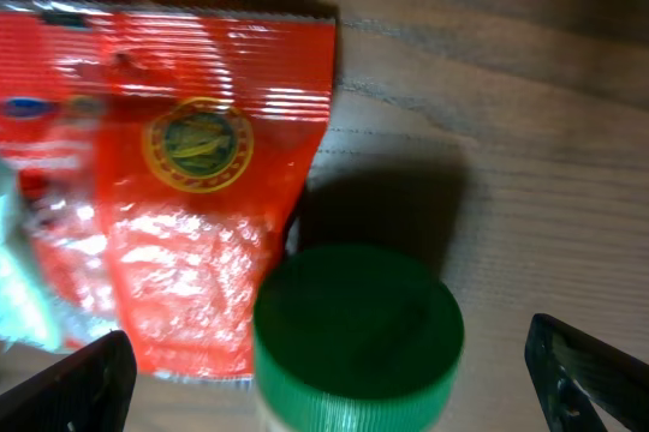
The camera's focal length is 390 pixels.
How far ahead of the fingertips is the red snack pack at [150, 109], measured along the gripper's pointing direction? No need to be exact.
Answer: Along the tool axis, the red snack pack at [150, 109] sits beyond the tool tip by 0.04 meters.
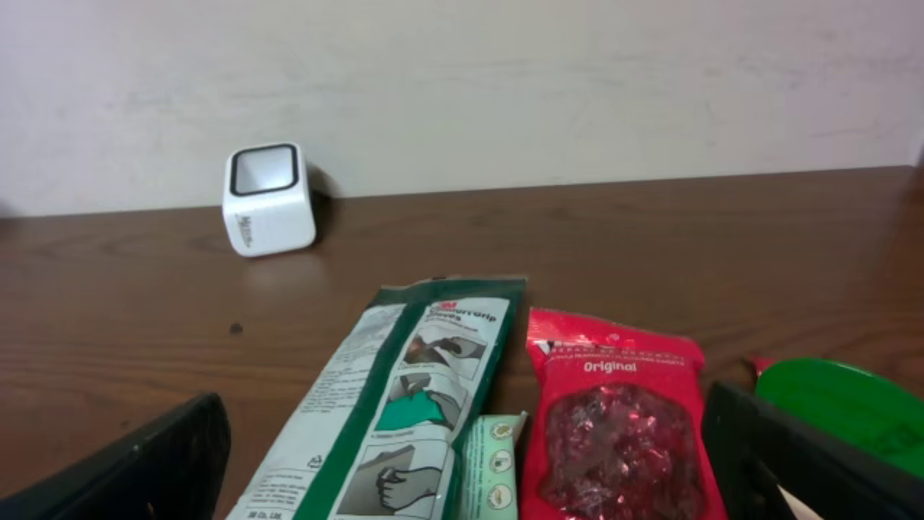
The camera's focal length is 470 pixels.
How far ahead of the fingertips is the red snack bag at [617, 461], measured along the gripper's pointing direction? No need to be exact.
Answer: Along the tool axis, the red snack bag at [617, 461] sits beyond the tool tip by 0.10 meters.
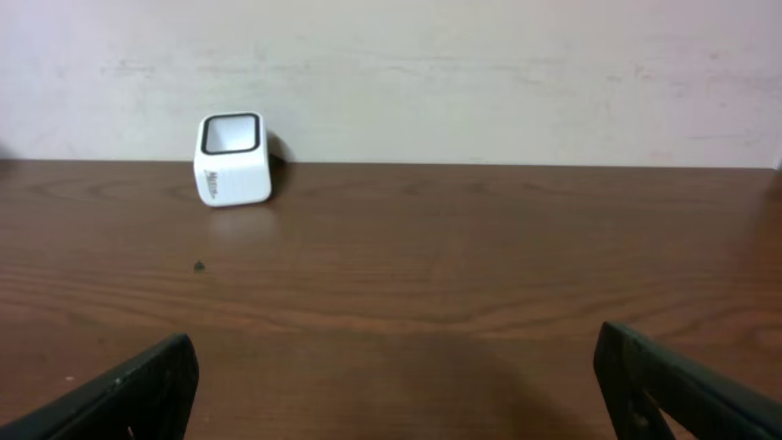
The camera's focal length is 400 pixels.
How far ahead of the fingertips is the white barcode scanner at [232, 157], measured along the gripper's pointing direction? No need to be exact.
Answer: Along the tool axis, the white barcode scanner at [232, 157] sits beyond the tool tip by 0.38 meters.
